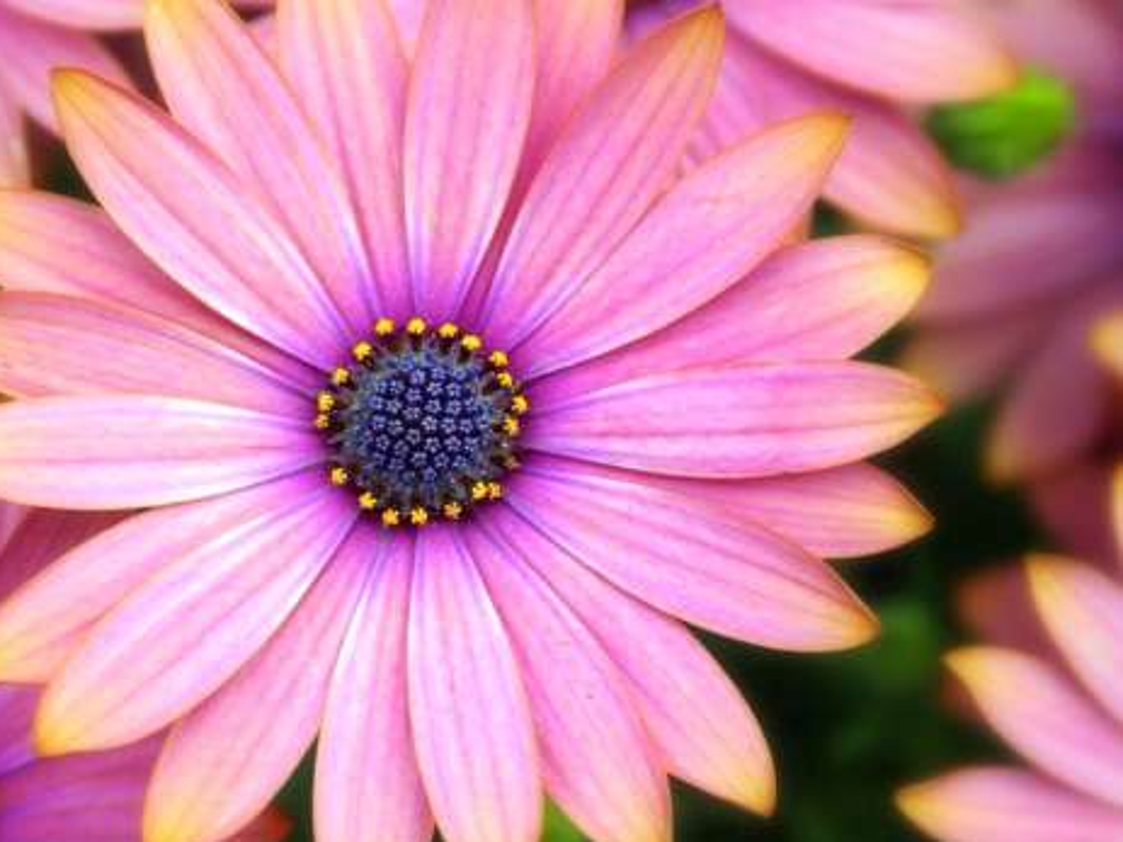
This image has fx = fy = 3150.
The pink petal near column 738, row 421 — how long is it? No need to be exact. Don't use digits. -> one inch
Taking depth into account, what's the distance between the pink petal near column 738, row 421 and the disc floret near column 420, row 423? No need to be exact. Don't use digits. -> one inch
